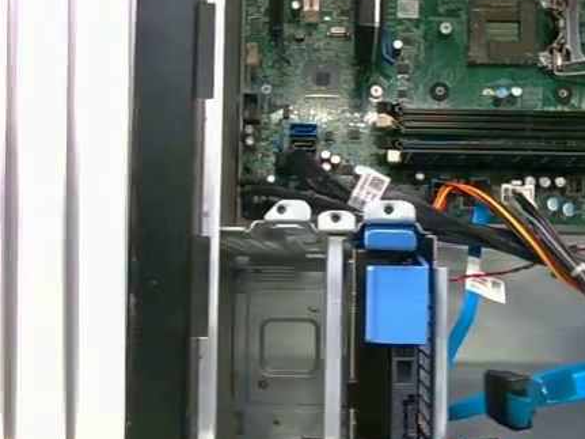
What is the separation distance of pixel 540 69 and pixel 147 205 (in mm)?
263

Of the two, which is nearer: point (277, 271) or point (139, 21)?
point (139, 21)

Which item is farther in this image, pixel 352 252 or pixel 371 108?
pixel 371 108

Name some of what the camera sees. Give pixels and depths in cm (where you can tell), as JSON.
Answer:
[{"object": "grey metal drive cage", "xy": [277, 341], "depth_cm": 33.2}, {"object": "green motherboard", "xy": [447, 56], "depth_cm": 33.1}, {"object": "disk", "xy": [392, 341], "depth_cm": 17.6}, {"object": "loose light-blue flat data cable", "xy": [549, 390]}]

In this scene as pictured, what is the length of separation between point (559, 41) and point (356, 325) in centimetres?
24.3

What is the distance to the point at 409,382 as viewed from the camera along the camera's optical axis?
17.9 centimetres

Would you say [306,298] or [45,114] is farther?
[45,114]

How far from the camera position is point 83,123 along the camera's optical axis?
14.35 inches

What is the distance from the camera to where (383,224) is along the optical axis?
18.1 centimetres

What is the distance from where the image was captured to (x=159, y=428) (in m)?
0.163

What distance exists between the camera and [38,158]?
1.194ft

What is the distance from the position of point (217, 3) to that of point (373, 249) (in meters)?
0.095

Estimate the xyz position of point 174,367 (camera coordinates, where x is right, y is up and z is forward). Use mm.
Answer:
(-36, -46, 165)

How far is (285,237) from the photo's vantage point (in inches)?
8.71

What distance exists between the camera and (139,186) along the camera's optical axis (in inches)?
6.78

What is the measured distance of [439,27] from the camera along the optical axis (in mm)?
333

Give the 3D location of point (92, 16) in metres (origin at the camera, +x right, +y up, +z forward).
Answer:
(-0.129, 0.131, 0.373)

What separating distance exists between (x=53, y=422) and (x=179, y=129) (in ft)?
0.845
